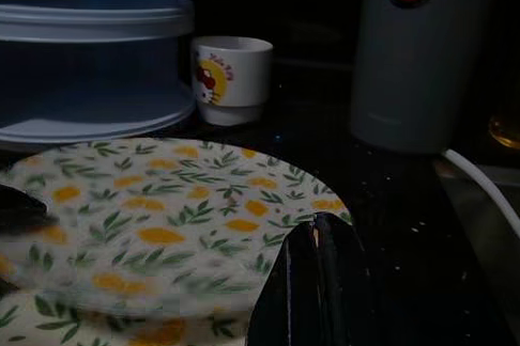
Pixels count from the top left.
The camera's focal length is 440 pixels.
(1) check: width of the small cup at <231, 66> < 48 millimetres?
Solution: no
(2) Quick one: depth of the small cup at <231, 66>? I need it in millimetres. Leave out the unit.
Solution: 423
